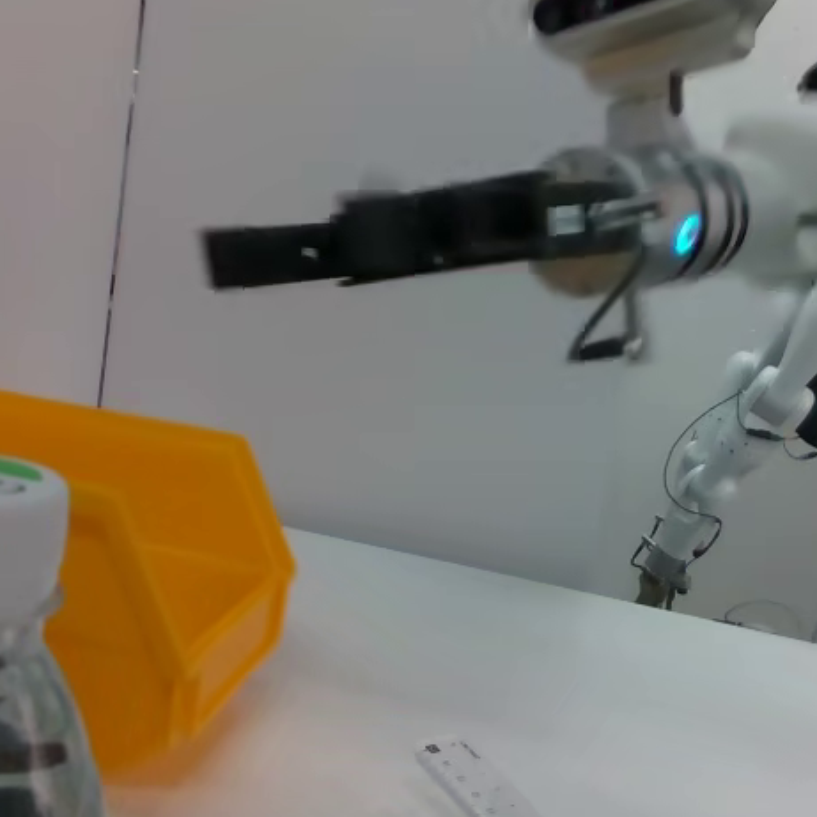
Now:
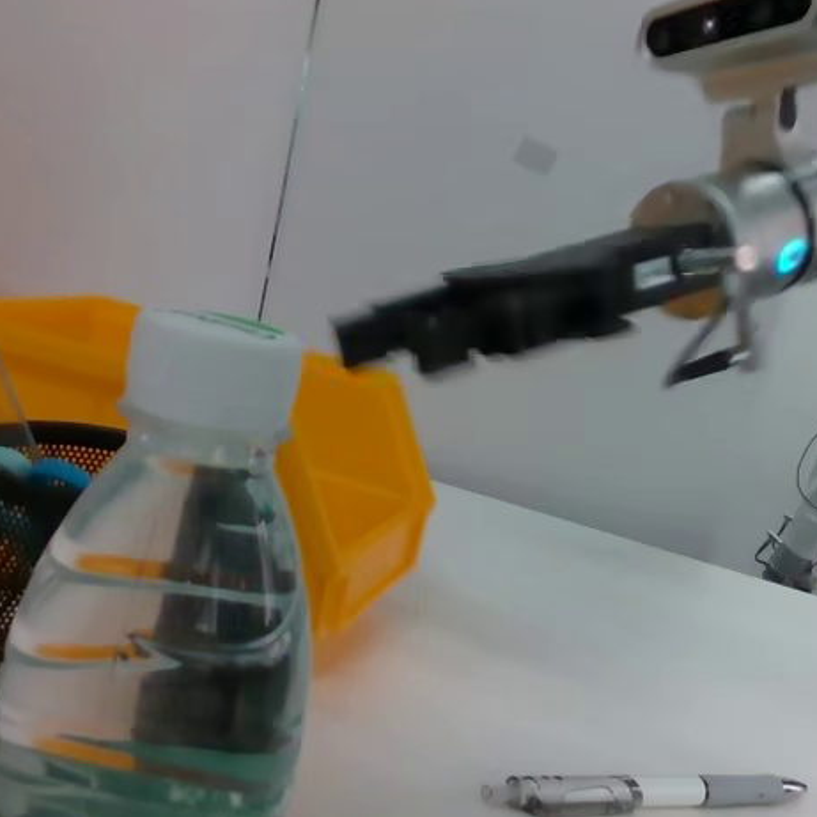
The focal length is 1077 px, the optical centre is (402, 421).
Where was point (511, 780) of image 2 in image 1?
out of view
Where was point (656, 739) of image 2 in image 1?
[544, 808]
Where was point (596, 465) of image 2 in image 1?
[466, 499]
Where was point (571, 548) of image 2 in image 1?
[446, 592]
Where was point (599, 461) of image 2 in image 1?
[470, 495]
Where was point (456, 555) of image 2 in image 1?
[326, 614]
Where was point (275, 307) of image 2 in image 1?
[118, 358]
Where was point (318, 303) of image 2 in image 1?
[164, 351]
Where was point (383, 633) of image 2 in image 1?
[248, 719]
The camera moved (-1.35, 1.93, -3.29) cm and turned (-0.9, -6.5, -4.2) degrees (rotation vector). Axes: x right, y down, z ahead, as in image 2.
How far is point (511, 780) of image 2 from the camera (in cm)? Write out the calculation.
In image 1: out of view, so can't triangulate
Depth: about 40.2 cm
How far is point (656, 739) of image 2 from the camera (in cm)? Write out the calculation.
In image 1: (544, 808)
Lens distortion: small
Corrected for the turn = (544, 808) rotated by (0.9, 6.5, 4.2) degrees = (641, 811)
Disparity in y = 811 - 739 = 72 px
Pixels from centre = 811 - 421 = 390 px
Depth = (focal length * move down - pixels from centre * move ahead) / disparity = (1077 * 1.93 - 390 * (-3.29)) / 72 = (2078.61 - (-1283.1)) / 72 = 3361.71 / 72 = 46.7 cm
